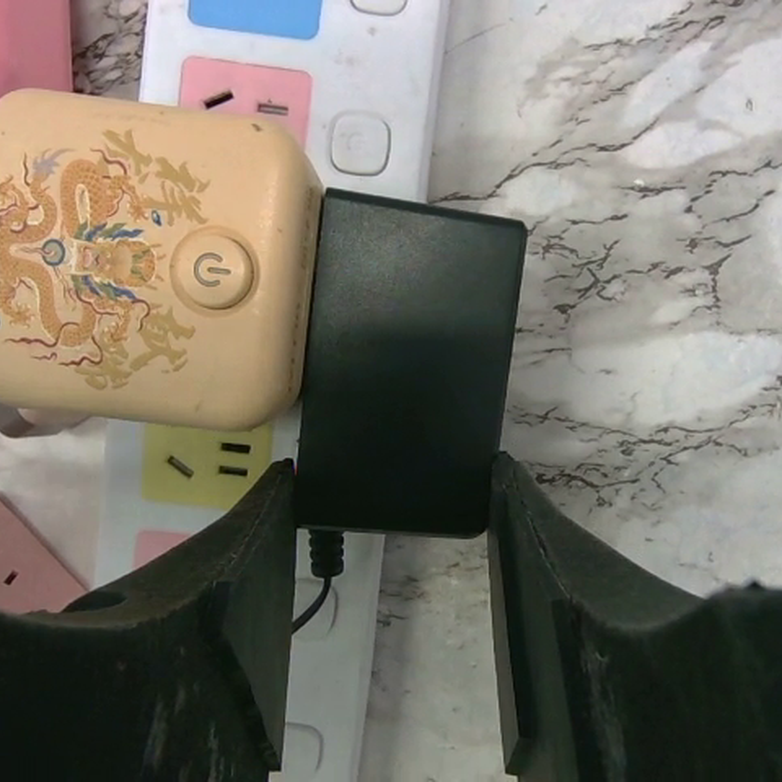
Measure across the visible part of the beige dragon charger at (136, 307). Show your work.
True span ≈ 5.4 cm
Endpoints: (124, 418), (158, 107)
Span in the image = √((158 - 124)² + (418 - 107)²) = 313 px
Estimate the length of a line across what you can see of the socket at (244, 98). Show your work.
True span ≈ 3.3 cm
Endpoints: (181, 90), (308, 108)
Span in the image = √((308 - 181)² + (108 - 90)²) = 128 px
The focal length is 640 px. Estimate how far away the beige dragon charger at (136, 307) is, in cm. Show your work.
Depth = focal length · true span / span in the image = 640 · 5.4 / 313 = 11.0 cm
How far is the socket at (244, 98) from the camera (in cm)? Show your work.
Depth = focal length · true span / span in the image = 640 · 3.3 / 128 = 16.5 cm
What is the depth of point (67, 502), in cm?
23.9
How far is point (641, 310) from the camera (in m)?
0.180
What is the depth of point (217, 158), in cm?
10.8
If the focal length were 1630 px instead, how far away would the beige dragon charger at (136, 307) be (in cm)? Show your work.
Depth = focal length · true span / span in the image = 1630 · 5.4 / 313 = 28.1 cm
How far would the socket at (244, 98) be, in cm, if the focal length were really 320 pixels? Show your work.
Depth = focal length · true span / span in the image = 320 · 3.3 / 128 = 8.2 cm
